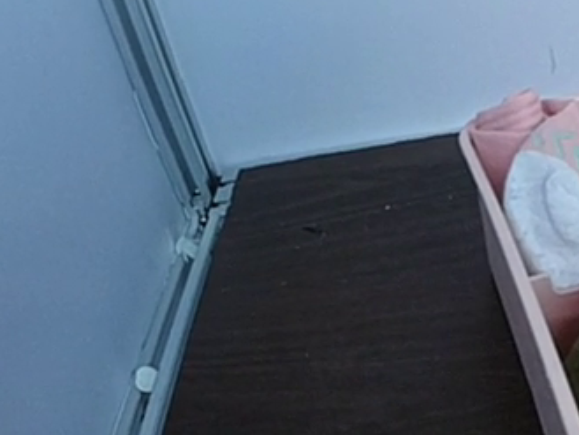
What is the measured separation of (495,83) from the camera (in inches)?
17.59

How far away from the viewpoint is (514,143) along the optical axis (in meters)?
0.243

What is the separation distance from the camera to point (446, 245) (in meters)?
0.344

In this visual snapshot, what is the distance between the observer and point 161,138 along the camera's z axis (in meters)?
0.474

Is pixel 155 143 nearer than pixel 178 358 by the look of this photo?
No

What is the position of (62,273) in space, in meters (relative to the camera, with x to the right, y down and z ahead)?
(-0.133, 0.033, 0.330)

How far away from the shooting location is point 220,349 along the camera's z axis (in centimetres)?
32.7

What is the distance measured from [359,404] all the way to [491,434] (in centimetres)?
6.5

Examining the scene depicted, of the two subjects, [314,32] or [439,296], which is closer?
[439,296]

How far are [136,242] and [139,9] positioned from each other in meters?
0.176

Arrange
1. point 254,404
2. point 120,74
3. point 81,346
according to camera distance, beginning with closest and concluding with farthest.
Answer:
point 254,404
point 81,346
point 120,74

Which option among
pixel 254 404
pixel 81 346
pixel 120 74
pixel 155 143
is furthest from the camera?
pixel 155 143

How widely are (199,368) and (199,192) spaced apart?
0.223 metres

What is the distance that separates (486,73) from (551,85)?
57 mm

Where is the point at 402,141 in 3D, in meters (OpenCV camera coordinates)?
(0.087, -0.059, 0.451)

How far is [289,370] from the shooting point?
0.300 meters

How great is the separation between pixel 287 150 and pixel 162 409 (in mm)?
268

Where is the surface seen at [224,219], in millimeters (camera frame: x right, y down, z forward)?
(-48, 1, 434)

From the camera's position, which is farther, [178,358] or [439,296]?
[178,358]

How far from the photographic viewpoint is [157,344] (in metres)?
0.374

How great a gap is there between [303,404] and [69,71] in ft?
0.825

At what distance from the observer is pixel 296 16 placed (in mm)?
437

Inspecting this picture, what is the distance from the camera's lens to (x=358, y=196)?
40.8cm
